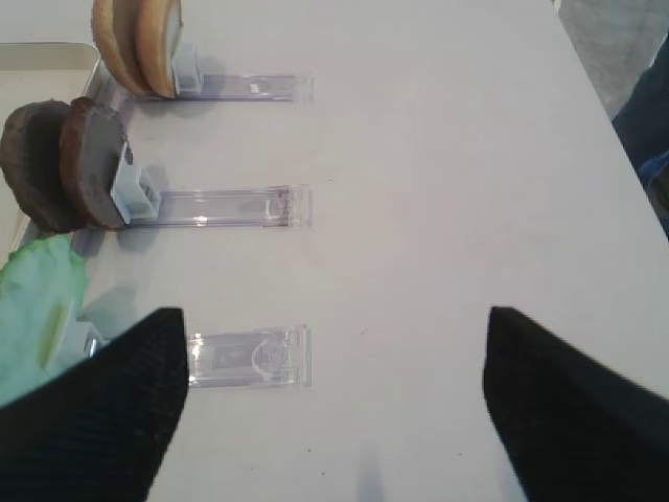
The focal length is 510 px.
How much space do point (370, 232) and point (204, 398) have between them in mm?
166

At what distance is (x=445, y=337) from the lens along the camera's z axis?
1.116 ft

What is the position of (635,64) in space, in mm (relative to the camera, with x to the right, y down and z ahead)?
(1033, -591, 1787)

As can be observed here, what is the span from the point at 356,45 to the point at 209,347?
35.1cm

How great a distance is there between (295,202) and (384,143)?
10.0cm

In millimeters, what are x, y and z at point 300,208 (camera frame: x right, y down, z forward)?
(-29, -21, 405)

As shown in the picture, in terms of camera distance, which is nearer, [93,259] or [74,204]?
[74,204]

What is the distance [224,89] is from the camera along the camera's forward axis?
49.1 cm

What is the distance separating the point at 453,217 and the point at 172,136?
253 millimetres

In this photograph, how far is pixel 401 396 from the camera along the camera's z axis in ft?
1.038

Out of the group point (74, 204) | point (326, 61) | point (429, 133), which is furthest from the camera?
point (326, 61)

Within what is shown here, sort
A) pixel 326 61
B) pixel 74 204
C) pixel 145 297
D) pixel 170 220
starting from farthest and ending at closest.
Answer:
pixel 326 61 > pixel 170 220 > pixel 145 297 > pixel 74 204

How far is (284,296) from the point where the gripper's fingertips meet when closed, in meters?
0.240

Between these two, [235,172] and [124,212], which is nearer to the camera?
[124,212]

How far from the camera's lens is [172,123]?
1.523 feet

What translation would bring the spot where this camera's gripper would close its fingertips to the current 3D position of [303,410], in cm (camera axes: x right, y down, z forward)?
(-2.0, 8.2, 18.9)

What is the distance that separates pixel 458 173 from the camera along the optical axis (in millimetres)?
427

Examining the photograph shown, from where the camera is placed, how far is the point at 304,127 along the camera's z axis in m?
0.461

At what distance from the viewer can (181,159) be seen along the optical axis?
0.437 meters

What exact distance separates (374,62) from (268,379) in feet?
1.111

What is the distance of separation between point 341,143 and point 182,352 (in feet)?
1.147

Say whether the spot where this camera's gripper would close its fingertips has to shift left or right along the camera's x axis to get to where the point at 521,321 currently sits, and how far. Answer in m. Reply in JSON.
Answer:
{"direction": "right", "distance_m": 0.039}

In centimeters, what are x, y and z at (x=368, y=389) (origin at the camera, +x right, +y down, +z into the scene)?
(1.9, 9.7, 31.9)

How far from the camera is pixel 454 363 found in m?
0.329

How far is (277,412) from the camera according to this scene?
31.1cm

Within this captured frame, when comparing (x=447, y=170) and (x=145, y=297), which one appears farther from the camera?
(x=447, y=170)

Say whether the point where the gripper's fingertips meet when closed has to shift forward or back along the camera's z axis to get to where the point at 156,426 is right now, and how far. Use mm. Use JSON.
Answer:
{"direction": "back", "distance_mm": 19}
